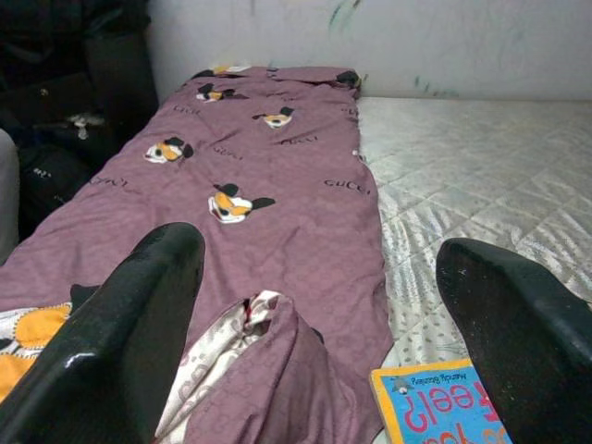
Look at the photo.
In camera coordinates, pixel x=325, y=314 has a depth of 49.3cm.
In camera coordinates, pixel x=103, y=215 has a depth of 70.2cm.
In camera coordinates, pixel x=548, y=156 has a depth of 95.1cm.
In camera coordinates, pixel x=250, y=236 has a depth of 64.2cm.
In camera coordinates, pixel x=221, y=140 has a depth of 96.7cm.
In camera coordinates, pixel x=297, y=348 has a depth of 37.5cm.
